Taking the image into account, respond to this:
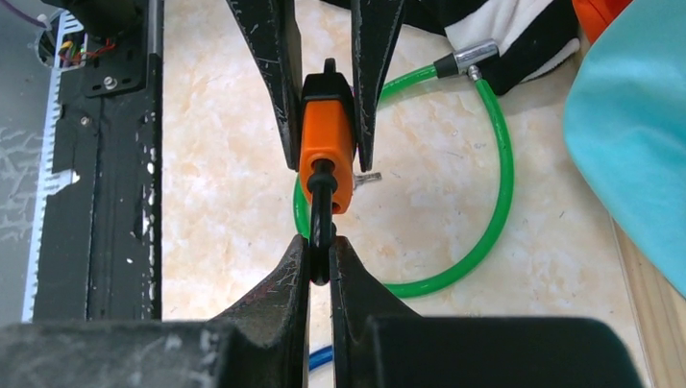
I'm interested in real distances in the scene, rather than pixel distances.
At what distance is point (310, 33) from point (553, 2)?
238mm

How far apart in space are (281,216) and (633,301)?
29.6cm

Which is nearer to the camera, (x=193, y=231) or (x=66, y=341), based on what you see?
(x=66, y=341)

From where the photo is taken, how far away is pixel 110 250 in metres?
0.394

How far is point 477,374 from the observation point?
32 mm

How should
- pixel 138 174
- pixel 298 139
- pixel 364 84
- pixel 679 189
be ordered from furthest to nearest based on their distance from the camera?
pixel 138 174
pixel 679 189
pixel 298 139
pixel 364 84

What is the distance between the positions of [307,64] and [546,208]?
0.893 feet

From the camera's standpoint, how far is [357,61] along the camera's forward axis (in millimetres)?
147

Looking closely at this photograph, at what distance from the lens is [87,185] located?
417 mm

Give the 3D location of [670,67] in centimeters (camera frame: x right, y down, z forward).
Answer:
(20.0, -7.7, 25.3)

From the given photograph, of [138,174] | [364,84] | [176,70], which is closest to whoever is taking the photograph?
[364,84]

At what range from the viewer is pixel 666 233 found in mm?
285

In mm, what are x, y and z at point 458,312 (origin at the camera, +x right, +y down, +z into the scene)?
(94, 96, 340)

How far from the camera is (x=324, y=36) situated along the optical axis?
44.9 centimetres

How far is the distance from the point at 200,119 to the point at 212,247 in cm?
14.0

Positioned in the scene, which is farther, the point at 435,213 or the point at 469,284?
the point at 435,213

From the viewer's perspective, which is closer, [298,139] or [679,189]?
[298,139]

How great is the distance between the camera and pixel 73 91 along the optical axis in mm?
460

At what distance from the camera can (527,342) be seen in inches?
1.34

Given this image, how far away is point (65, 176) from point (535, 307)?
46.5cm

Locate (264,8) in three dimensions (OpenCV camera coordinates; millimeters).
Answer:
(-26, -61, 134)

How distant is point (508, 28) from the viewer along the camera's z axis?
37.8 centimetres

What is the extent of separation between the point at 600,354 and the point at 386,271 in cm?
32.9
